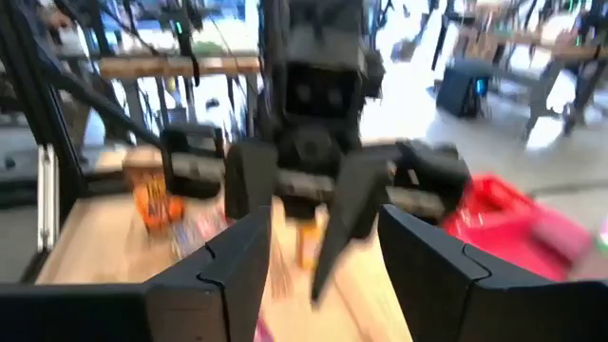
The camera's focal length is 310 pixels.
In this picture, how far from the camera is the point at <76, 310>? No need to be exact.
around 4 centimetres

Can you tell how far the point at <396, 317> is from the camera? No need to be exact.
around 38 centimetres

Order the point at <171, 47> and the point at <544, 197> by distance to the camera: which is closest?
the point at <171, 47>

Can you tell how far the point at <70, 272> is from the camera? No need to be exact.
around 41 centimetres

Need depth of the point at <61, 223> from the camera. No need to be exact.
around 48 centimetres

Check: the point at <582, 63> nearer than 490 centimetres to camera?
yes

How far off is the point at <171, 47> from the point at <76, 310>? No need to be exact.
around 183 centimetres

